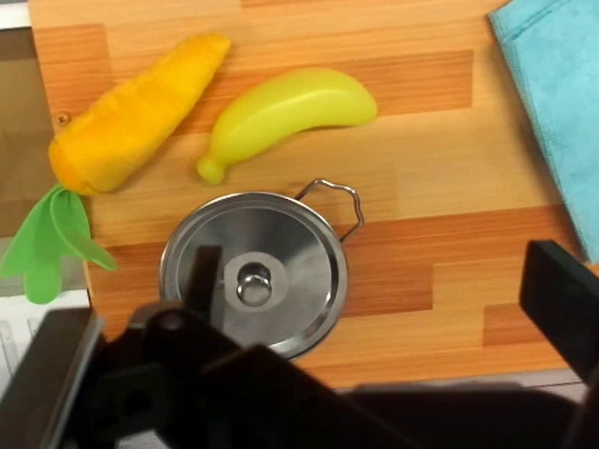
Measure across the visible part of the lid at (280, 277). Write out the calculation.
Actual size ~ 9.8 cm
Endpoints: (181, 221), (341, 313)
Size in pixels = sqrt((341 - 181)**2 + (313 - 221)**2) = 185 px
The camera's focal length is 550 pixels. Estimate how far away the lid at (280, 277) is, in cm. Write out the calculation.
Distance = focal length * actual size / size in pixels = 550 * 9.8 / 185 = 29.1 cm
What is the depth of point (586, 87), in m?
0.28
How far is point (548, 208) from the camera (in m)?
0.31
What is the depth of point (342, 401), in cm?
8.7
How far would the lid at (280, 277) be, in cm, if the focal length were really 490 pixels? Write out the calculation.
Distance = focal length * actual size / size in pixels = 490 * 9.8 / 185 = 26.0 cm
